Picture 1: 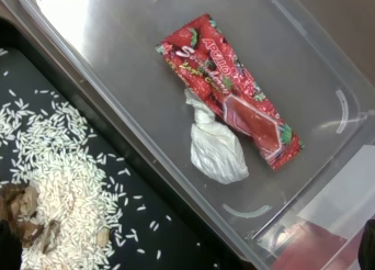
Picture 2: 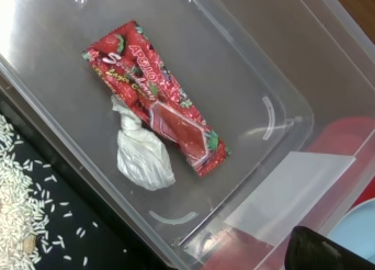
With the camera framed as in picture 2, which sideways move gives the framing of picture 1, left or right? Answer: Left.
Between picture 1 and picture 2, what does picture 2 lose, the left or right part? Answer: Left.
